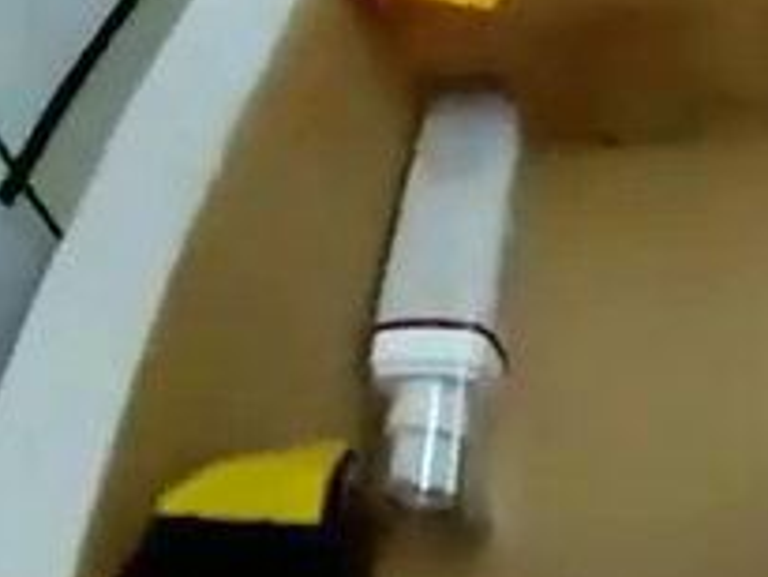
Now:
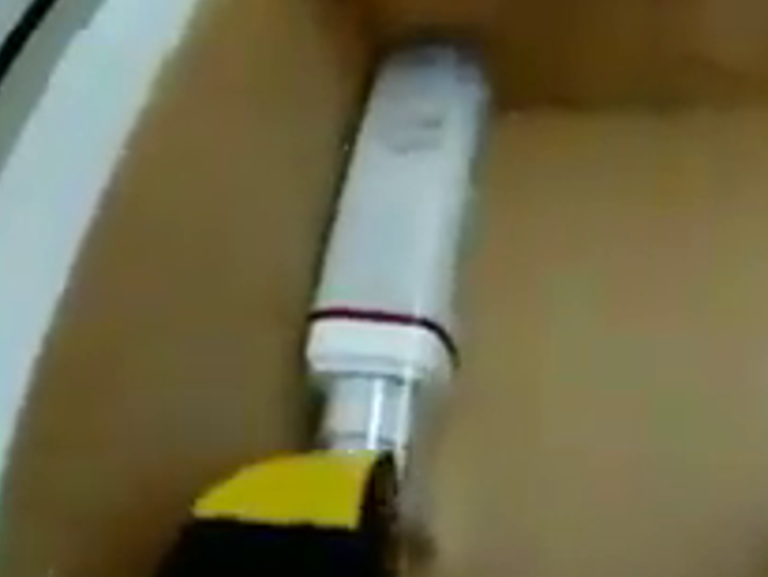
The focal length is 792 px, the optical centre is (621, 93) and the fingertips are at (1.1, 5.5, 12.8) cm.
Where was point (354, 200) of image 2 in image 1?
[411, 223]
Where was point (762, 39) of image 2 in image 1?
out of view
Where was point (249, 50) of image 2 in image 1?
[312, 94]
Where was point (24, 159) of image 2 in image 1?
[95, 201]
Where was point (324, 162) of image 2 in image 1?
[384, 190]
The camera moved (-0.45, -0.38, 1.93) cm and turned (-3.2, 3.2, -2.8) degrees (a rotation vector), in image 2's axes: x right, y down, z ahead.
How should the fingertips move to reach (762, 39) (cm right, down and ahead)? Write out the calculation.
In image 1: out of view, so can't triangulate
Depth ≈ 20.3 cm
Right of the camera = (x - centre x) · depth / focal length = (762 - 621) · 20.3 / 792 = 3.6 cm
Down from the camera = (y - centre y) · depth / focal length = (39 - 93) · 20.3 / 792 = -1.4 cm
Offset = (right, down, depth) - fingertips = (3.6, -1.4, 20.3) - (1.1, 5.5, 12.8) = (2.5, -6.9, 7.5) cm
Between the fingers? no
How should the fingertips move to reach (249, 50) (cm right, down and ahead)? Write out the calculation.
In image 1: (312, 94)
Lens distortion: too large to triangulate
Depth ≈ 14.0 cm
Right of the camera ≈ -7.2 cm
Down from the camera ≈ -0.8 cm
Offset = (right, down, depth) - fingertips = (-7.2, -0.8, 14.0) - (1.1, 5.5, 12.8) = (-8.3, -6.3, 1.2) cm
Between the fingers? no
